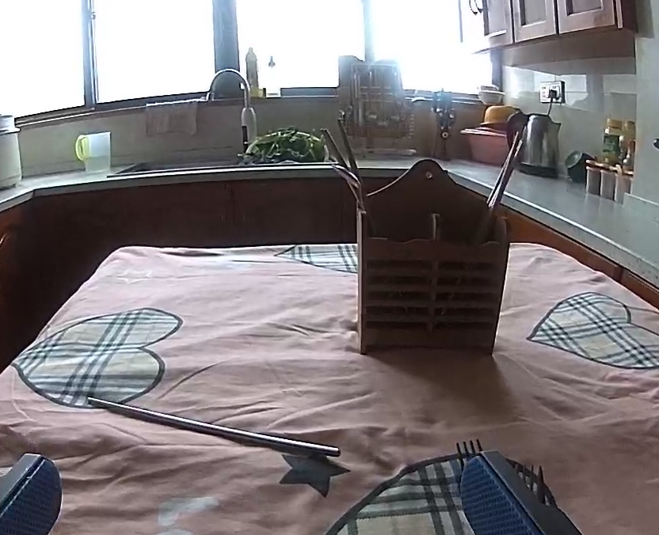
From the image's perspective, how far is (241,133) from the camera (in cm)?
197.8

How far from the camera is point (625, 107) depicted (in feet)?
4.349

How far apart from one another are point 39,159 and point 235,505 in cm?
219.4

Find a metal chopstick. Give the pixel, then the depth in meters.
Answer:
(214, 430), 0.341 meters

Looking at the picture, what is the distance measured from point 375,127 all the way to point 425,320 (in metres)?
1.548

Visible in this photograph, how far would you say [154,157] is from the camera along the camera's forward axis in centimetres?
197.8

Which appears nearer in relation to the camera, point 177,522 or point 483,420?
point 177,522

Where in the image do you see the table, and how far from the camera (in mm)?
[637,430], 330 mm

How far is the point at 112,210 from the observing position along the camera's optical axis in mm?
1509

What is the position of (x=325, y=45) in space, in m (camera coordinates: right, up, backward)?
(0.012, 1.041, -2.132)

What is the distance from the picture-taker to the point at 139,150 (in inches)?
77.40

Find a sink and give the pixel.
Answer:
(184, 167)

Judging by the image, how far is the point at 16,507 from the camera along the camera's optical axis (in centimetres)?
7.3

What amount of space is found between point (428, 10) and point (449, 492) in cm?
234.5

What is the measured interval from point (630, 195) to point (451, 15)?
4.437 ft

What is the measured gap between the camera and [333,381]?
16.50 inches

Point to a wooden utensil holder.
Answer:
[431, 292]

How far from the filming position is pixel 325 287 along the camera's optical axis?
0.638 m

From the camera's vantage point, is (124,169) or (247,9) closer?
(124,169)

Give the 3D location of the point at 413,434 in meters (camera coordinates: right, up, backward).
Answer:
(0.065, -0.122, -0.347)
